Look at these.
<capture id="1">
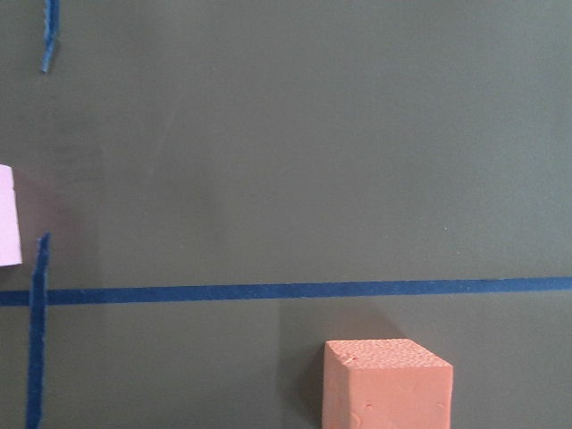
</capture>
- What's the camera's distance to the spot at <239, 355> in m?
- ~0.270m.
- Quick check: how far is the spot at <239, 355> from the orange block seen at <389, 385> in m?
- ~0.099m.
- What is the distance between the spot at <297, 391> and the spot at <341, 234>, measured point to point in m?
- ~0.108m.
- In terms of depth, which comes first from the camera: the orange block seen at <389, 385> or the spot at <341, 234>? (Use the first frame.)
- The orange block seen at <389, 385>.
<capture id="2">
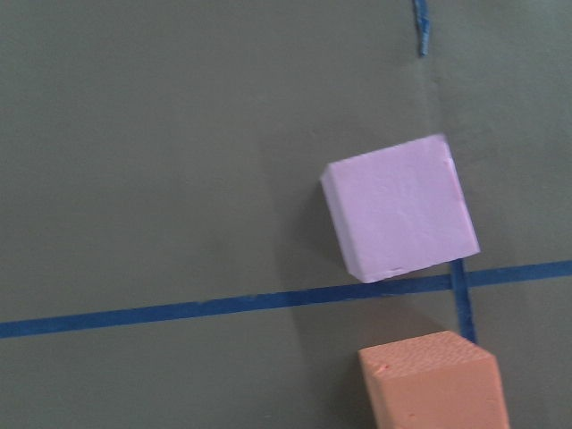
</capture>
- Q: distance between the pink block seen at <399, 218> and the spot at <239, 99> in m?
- ~0.130m.
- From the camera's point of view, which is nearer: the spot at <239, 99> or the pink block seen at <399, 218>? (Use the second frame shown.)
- The pink block seen at <399, 218>.
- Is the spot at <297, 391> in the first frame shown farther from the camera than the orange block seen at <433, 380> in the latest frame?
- Yes.
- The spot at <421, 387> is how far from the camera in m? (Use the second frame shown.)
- ~0.202m.
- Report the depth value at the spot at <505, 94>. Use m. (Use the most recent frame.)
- ~0.266m.
